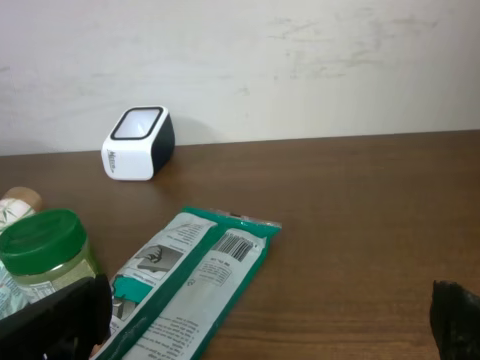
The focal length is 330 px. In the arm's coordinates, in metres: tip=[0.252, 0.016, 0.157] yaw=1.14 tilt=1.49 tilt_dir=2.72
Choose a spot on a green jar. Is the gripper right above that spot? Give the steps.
Green jar: pixel (42, 246)
Where the gripper would land: below the picture
Offset right in the picture ≈ -0.196 m
Offset up in the picture ≈ 0.139 m
Picture right, in the arm's axes = (cos(yaw), sin(yaw)) = (cos(1.14), sin(1.14)) = (0.418, 0.909)
Picture up, in the arm's axes = (-sin(yaw), cos(yaw)) = (-0.909, 0.418)
Move = offset right × picture right + offset up × picture up = -0.196 × (0.418, 0.909) + 0.139 × (-0.909, 0.418) = (-0.208, -0.120) m
Goal = tip + move = (0.252, 0.016) + (-0.208, -0.120) = (0.044, -0.104) m
Length of the move = √((-0.208)² + (-0.120)²) = 0.240 m
Lined up (within 0.02 m)? 0.240 ≥ 0.02, so no
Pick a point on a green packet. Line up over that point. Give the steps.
Green packet: pixel (180, 284)
Where the gripper would land: below the picture
Offset right in the picture ≈ -0.098 m
Offset up in the picture ≈ 0.155 m
Picture right, in the arm's axes = (cos(yaw), sin(yaw)) = (cos(1.14), sin(1.14)) = (0.418, 0.909)
Picture up, in the arm's axes = (-sin(yaw), cos(yaw)) = (-0.909, 0.418)
Move = offset right × picture right + offset up × picture up = -0.098 × (0.418, 0.909) + 0.155 × (-0.909, 0.418) = (-0.182, -0.024) m
Goal = tip + move = (0.252, 0.016) + (-0.182, -0.024) = (0.070, -0.008) m
Length of the move = √((-0.182)² + (-0.024)²) = 0.184 m
Lined up before the move (within 0.02 m)? 0.184 ≥ 0.02, so no
